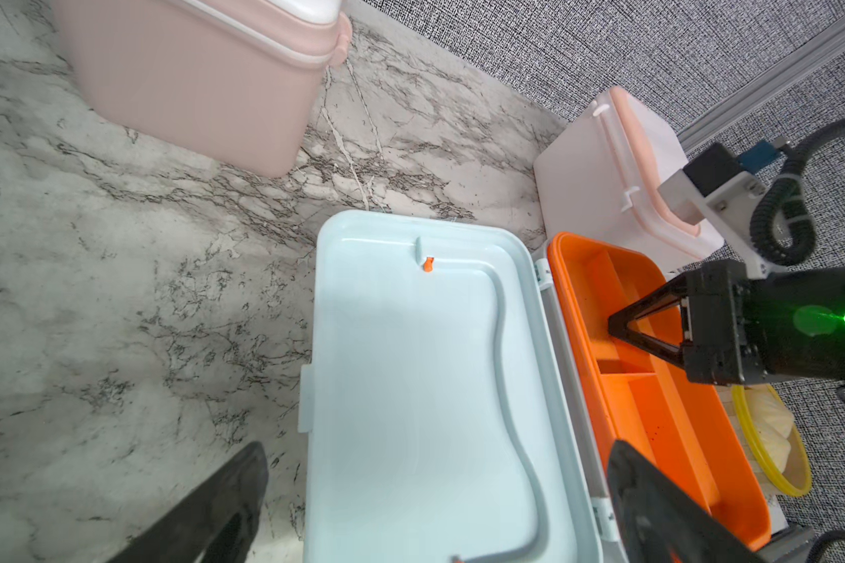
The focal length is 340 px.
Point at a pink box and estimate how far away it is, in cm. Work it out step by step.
Position in the image: (201, 43)
Opposite edges: (73, 66), (327, 66)
Apparent size = 327 - 73 = 254 px
Real size ≈ 16.6 cm
Depth = focal length × real size / apparent size = 340 × 16.6 / 254 = 22.2 cm
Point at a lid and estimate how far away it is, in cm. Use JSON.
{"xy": [444, 465], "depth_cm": 18.3}
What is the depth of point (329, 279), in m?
0.200
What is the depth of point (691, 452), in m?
0.267
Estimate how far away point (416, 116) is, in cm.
45.0
